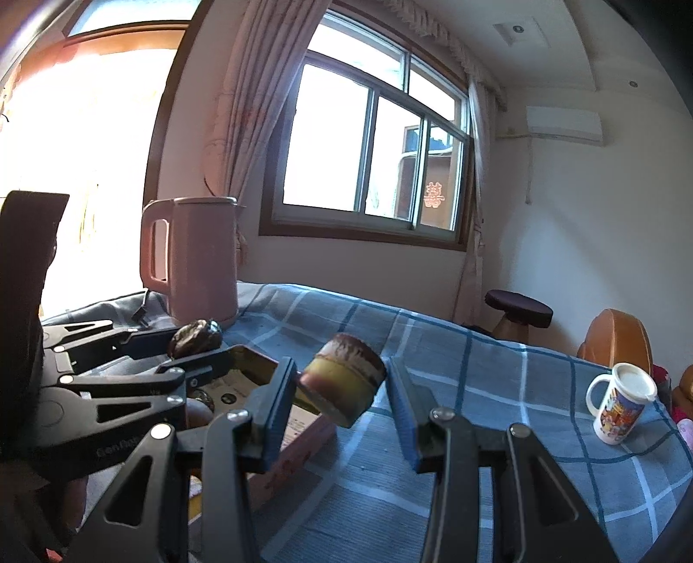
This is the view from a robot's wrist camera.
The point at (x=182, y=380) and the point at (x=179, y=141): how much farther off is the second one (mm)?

707 mm.

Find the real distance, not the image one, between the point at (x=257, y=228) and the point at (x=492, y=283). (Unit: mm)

2248 mm.

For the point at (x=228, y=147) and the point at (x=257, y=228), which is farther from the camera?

The point at (x=257, y=228).

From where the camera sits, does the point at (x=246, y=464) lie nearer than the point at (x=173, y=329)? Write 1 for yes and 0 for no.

1

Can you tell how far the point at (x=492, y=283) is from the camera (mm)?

2333 mm.

